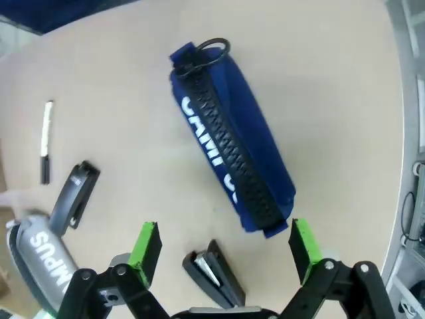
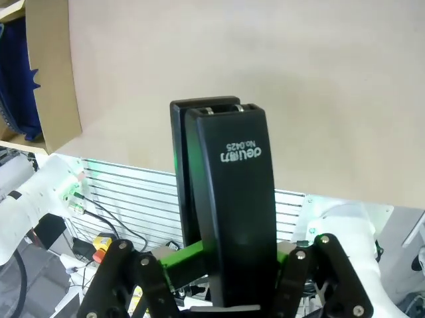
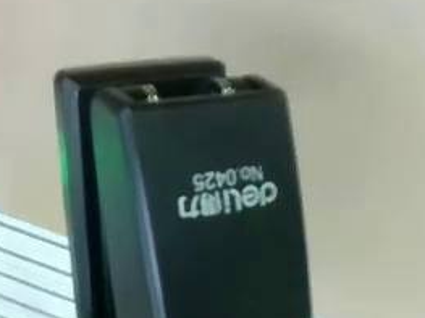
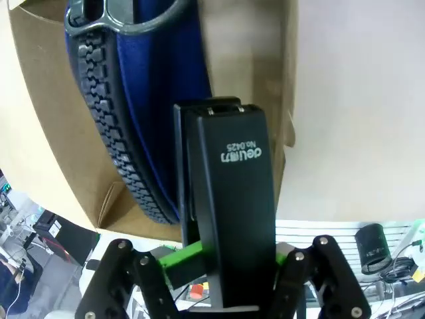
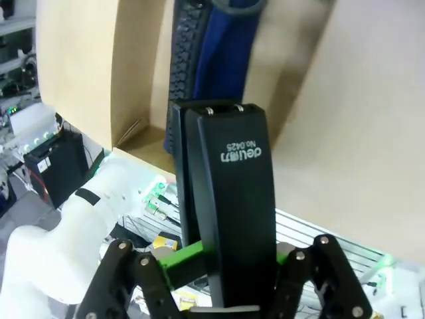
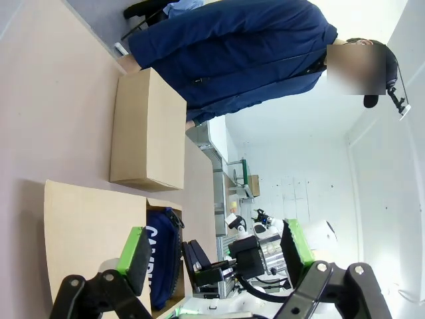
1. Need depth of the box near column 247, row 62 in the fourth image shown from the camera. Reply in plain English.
The camera is 18.4 cm from the box near column 247, row 62 in the fourth image shown.
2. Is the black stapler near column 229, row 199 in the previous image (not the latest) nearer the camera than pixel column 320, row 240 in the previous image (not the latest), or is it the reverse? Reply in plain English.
The black stapler near column 229, row 199 in the previous image (not the latest) is the nearer one.
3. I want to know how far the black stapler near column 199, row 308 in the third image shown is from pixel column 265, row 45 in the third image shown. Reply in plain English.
That's roughly 23.4 cm.
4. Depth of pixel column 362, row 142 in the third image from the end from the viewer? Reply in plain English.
Roughly 20.8 cm from the viewpoint.
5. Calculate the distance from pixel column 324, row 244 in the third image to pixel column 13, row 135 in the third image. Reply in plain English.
About 20.3 cm.
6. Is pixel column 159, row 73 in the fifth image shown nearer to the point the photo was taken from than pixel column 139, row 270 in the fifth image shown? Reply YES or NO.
NO.
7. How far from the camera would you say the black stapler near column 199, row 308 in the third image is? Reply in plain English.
It's about 9.1 cm away.
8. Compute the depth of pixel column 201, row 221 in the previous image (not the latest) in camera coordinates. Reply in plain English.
Pixel column 201, row 221 in the previous image (not the latest) sits about 10.4 cm away.
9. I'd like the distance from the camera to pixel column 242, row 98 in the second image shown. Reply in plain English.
28.6 cm from the camera.
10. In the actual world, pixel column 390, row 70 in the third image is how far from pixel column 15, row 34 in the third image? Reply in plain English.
Straight line: 21.3 cm.
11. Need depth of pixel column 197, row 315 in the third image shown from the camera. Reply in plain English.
9.0 cm or so.
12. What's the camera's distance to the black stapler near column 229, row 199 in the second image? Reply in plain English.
It's roughly 9.2 cm from the lens.
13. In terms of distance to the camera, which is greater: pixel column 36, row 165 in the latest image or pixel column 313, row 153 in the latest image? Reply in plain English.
Probably pixel column 313, row 153 in the latest image.
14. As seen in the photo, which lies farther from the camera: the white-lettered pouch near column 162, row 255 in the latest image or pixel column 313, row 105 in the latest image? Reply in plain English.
It would be pixel column 313, row 105 in the latest image.
